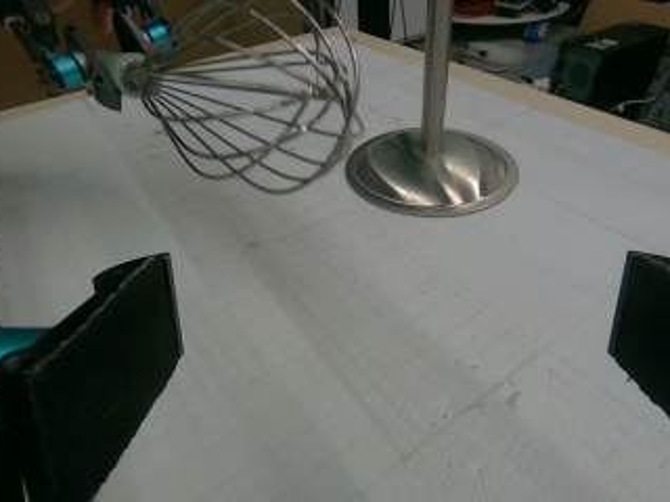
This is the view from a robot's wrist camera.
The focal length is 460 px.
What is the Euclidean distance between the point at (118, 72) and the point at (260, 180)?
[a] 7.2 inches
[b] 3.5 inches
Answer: a
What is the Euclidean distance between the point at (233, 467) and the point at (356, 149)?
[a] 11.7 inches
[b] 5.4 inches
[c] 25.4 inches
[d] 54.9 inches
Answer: a
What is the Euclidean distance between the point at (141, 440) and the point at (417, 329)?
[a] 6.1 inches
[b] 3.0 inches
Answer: a
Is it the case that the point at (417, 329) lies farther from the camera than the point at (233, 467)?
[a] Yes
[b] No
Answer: a
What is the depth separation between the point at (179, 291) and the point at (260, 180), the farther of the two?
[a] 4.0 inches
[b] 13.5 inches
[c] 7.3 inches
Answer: a
